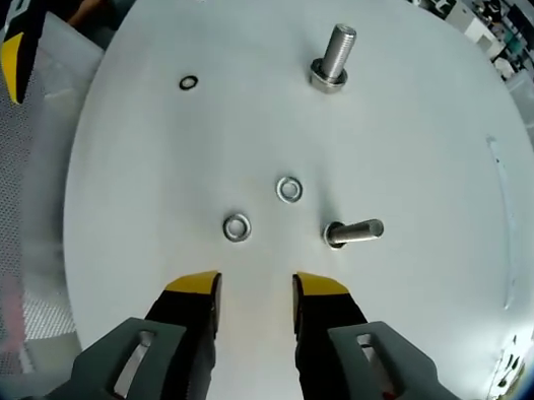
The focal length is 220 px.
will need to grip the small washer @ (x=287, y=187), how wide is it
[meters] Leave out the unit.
0.019

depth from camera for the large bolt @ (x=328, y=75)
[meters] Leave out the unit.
0.164

